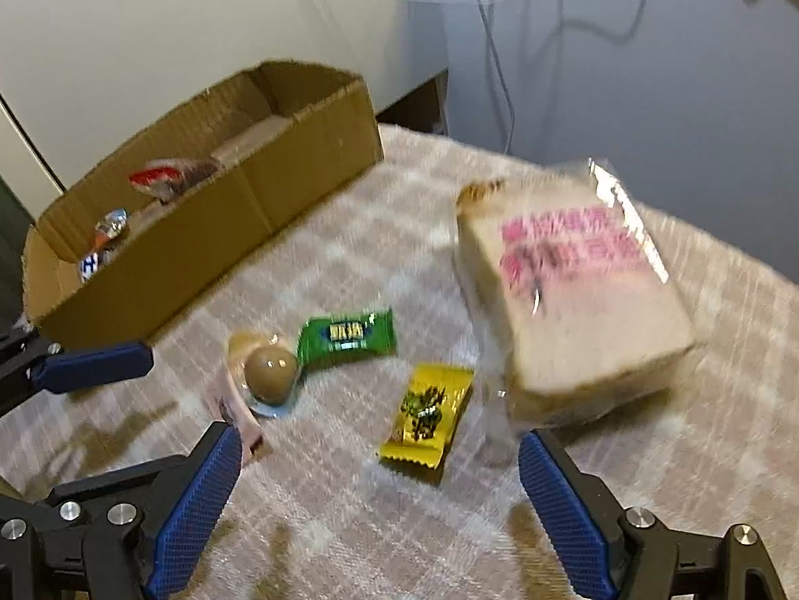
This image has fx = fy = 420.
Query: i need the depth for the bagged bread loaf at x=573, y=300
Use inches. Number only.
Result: 5.6
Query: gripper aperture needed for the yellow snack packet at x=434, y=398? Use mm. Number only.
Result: 24
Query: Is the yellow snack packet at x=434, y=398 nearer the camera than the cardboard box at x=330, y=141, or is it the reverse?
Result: yellow snack packet
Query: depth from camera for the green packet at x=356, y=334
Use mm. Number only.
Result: 192
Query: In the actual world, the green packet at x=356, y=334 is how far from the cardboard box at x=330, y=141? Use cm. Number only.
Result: 12.7
